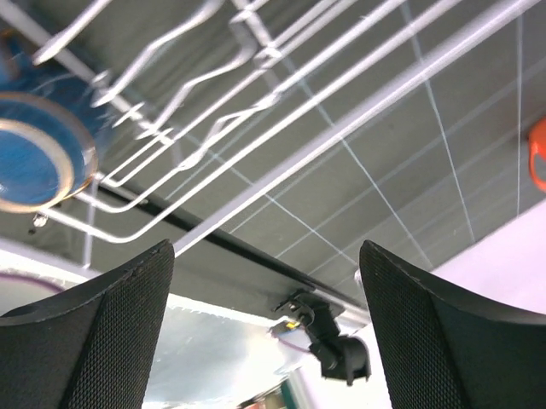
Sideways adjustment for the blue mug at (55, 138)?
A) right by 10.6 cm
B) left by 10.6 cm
B
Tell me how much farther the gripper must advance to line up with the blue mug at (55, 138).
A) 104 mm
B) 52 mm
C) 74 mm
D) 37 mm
B
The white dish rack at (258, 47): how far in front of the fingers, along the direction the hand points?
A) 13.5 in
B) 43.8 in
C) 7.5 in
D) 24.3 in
C
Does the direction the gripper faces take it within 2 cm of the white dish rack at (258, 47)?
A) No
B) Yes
B
